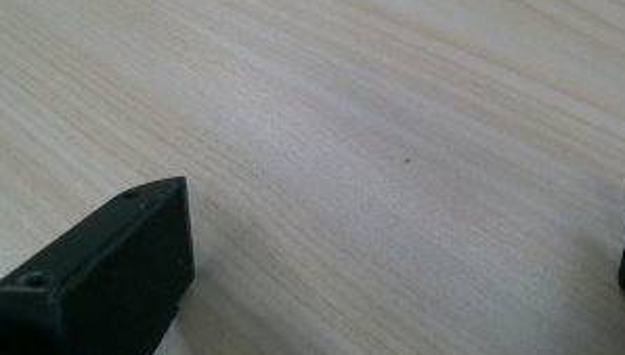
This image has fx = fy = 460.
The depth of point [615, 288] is 9.1 cm.
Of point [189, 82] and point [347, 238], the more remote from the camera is point [189, 82].
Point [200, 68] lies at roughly 12.6 cm from the camera.
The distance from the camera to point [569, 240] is 9.7 cm.
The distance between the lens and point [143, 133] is 11.8 cm.
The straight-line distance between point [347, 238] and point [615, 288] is 5.9 cm.
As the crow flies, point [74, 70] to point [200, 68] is 3.4 cm.
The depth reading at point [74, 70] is 12.9 cm.
